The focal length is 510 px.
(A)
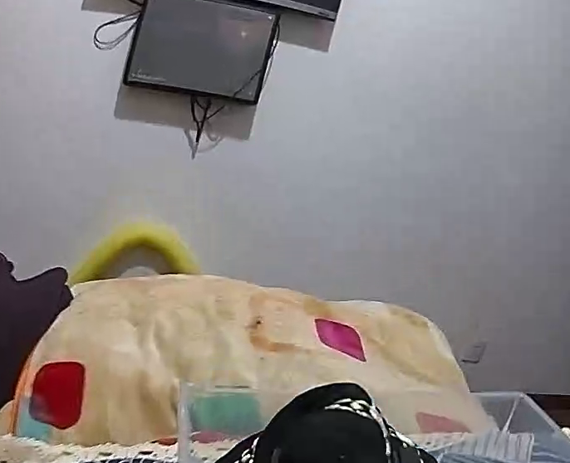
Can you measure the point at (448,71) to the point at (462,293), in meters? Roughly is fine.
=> 0.8 m
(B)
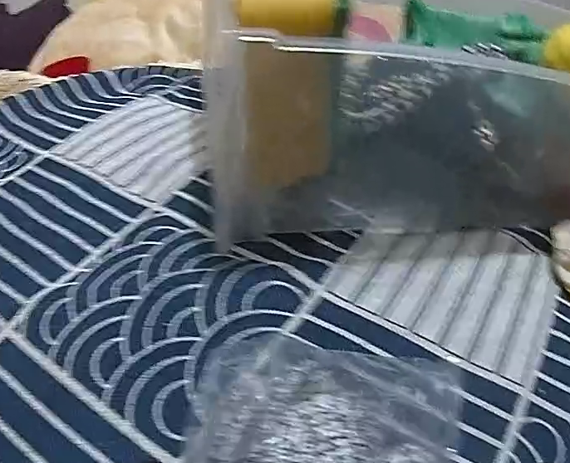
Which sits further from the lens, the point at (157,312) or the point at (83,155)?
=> The point at (83,155)
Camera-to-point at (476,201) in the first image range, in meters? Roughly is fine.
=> 1.7 m
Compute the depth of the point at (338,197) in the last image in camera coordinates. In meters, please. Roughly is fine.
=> 0.2 m
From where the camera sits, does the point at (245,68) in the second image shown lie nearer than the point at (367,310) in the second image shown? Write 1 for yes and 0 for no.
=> 1
